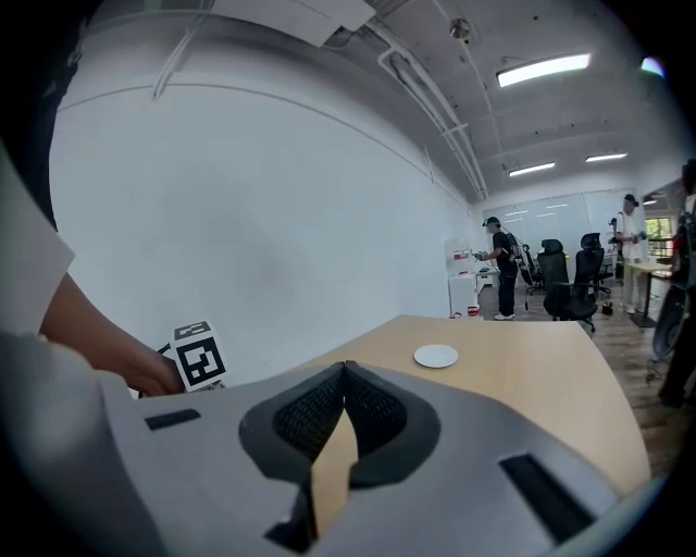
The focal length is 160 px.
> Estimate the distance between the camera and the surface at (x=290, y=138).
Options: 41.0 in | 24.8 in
24.8 in
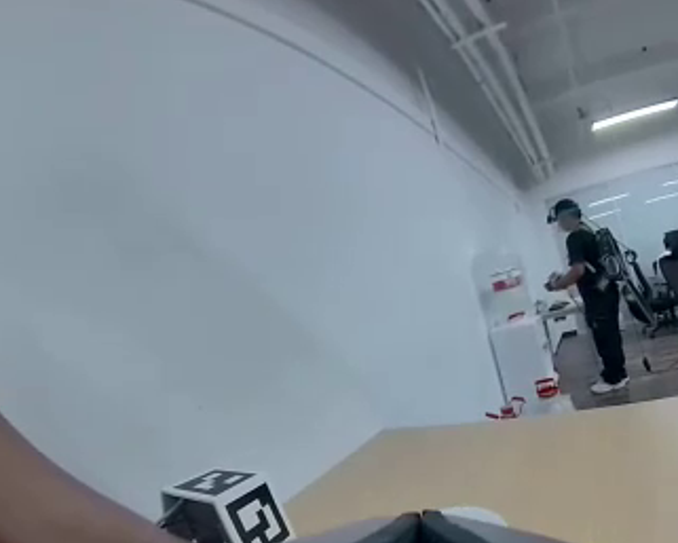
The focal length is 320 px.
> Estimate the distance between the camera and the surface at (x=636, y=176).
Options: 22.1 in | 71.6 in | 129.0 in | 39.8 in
129.0 in
